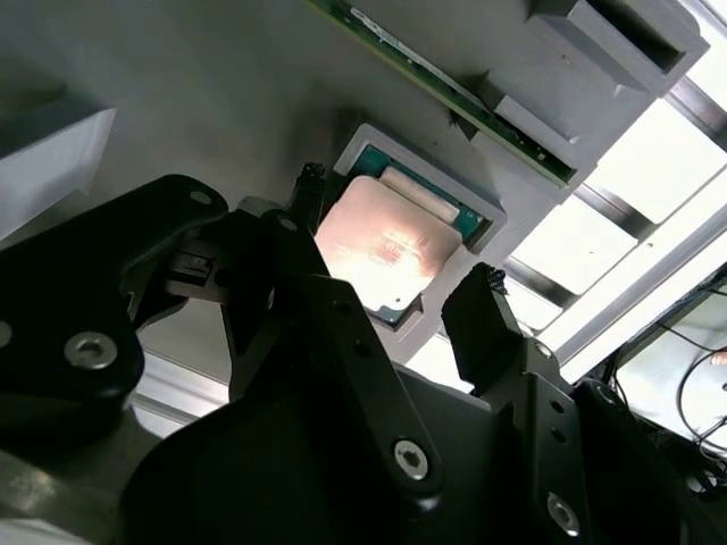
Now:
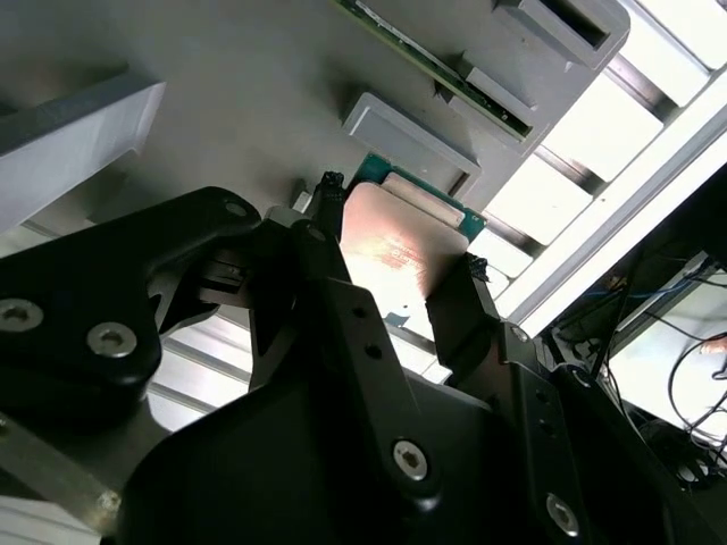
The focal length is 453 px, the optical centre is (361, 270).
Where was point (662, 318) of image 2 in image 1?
[672, 328]
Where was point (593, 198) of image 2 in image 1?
[638, 241]
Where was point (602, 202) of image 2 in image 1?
[649, 247]
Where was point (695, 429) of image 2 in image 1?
[704, 441]
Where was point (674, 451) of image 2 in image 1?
[681, 462]
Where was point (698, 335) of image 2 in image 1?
[708, 346]
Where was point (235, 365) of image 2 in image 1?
hidden
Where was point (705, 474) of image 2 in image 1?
[714, 485]
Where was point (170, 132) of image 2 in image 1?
[125, 169]
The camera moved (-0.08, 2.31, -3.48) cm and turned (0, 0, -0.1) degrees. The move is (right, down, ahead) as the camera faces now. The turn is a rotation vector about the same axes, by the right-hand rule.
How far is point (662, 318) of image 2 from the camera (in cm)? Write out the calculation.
Same point in image 1: (672, 328)
Lens distortion: small
Without the rotation = (672, 328) rotated by (0, 0, 0.1) degrees = (672, 329)
Shift in y = 329 - 318 = 11 px
Pixels from centre = 329 - 270 = 59 px
Depth = (focal length * move down - pixels from centre * move ahead) / shift = (453 * 2.31 - 59 * (-3.48)) / 11 = (1046.43 - (-205.32)) / 11 = 1251.75 / 11 = 113.8 cm
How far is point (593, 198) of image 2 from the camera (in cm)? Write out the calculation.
Same point in image 1: (638, 241)
Lens distortion: small
Without the rotation = (638, 241) rotated by (0, 0, 0.1) degrees = (638, 241)
Shift in x = 638 - 593 = 45 px
Pixels from centre = 638 - 361 = 277 px
Depth = (focal length * move right - pixels from centre * move ahead) / shift = (453 * (-0.08) - 277 * (-3.48)) / 45 = (-36.24 - (-963.96)) / 45 = 927.72 / 45 = 20.6 cm
